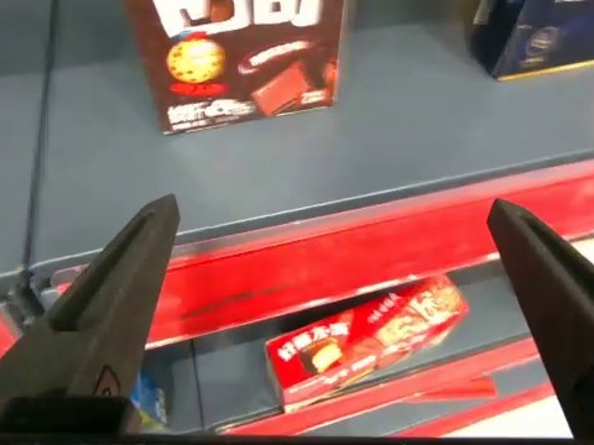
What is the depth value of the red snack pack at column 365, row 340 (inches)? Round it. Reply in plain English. The red snack pack at column 365, row 340 sits 18 inches from the camera.
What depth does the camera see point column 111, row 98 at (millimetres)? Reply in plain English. The range from the camera to point column 111, row 98 is 213 millimetres.
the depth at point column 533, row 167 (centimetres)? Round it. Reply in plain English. From the viewpoint of this photo, point column 533, row 167 is 19 centimetres away.
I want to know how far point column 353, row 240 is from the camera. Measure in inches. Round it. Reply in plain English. The distance from the camera to point column 353, row 240 is 7 inches.
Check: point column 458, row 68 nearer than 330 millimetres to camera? Yes
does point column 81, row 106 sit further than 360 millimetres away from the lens No
